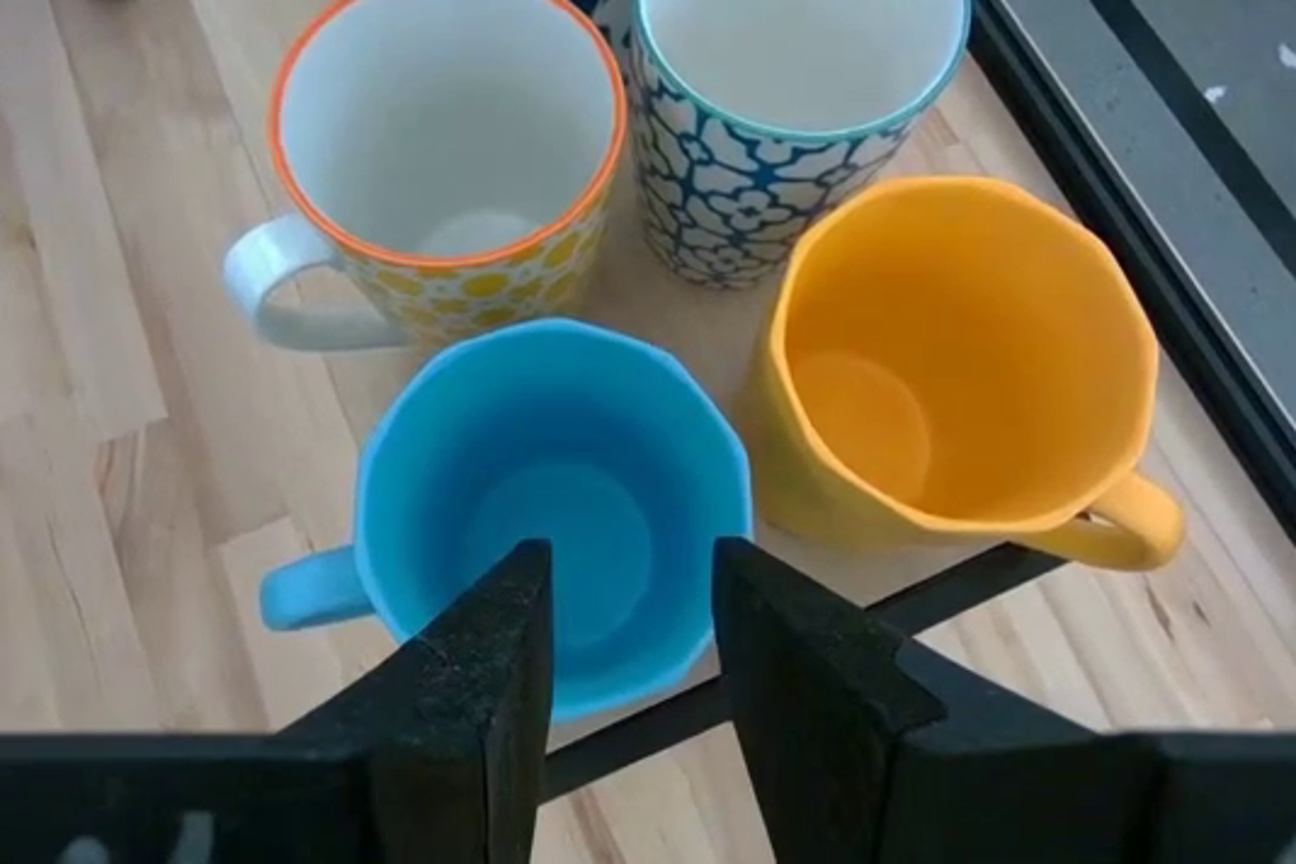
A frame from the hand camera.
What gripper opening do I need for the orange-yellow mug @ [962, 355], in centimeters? I'd put it at 9.2 cm.
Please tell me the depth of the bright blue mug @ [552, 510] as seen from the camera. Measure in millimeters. The camera is 259 mm from the bright blue mug @ [552, 510].
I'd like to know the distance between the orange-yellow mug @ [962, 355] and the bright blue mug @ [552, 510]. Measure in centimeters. I get 13.6 cm.
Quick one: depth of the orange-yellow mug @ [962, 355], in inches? It's roughly 9.4 in from the lens.
